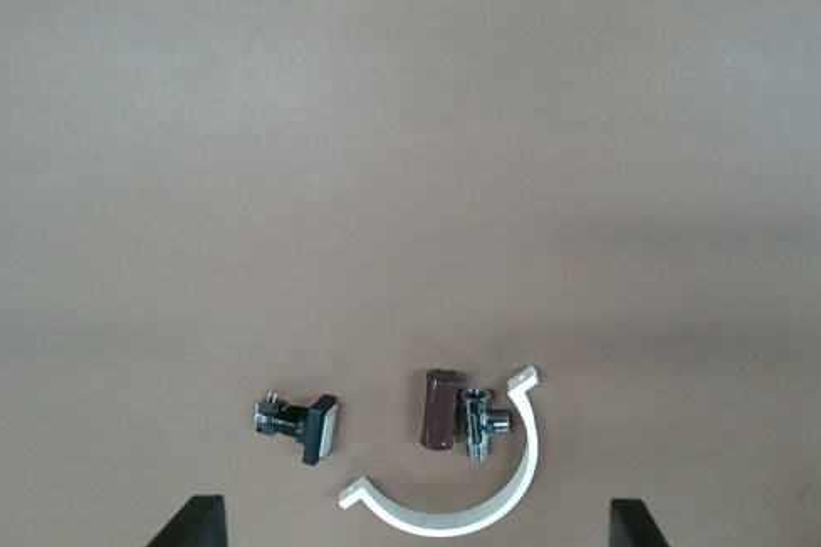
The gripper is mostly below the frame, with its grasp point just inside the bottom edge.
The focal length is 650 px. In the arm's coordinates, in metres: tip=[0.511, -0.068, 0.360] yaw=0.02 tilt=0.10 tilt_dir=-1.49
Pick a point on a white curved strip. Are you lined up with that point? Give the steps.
White curved strip: pixel (470, 520)
Spot straight below the gripper: (443, 282)
Offset right in the image ≈ 0.019 m
Offset up in the image ≈ -0.204 m
Image right, in the arm's axes = (cos(yaw), sin(yaw)) = (cos(0.02), sin(0.02)) = (1.000, 0.020)
Image up, in the arm's axes = (-sin(yaw), cos(yaw)) = (-0.020, 1.000)
Move = offset right × image right + offset up × image up = 0.019 × (1.000, 0.020) + (-0.204) × (-0.020, 1.000) = (0.023, -0.204) m
Target = tip + move = (0.511, -0.068) + (0.023, -0.204) = (0.534, -0.272) m
Length of the move = √(0.023² + (-0.204)²) = 0.205 m
Lined up (within 0.02 m)? 0.205 ≥ 0.02, so no
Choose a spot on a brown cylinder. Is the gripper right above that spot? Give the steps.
Brown cylinder: pixel (444, 383)
Spot straight below the gripper: (443, 282)
Offset right in the image ≈ -0.001 m
Offset up in the image ≈ -0.078 m
Image right, in the arm's axes = (cos(yaw), sin(yaw)) = (cos(0.02), sin(0.02)) = (1.000, 0.020)
Image up, in the arm's axes = (-sin(yaw), cos(yaw)) = (-0.020, 1.000)
Move = offset right × image right + offset up × image up = -0.001 × (1.000, 0.020) + (-0.078) × (-0.020, 1.000) = (0.001, -0.078) m
Target = tip + move = (0.511, -0.068) + (0.001, -0.078) = (0.512, -0.146) m
Length of the move = √(0.001² + (-0.078)²) = 0.078 m
Lined up (within 0.02 m)? 0.078 ≥ 0.02, so no
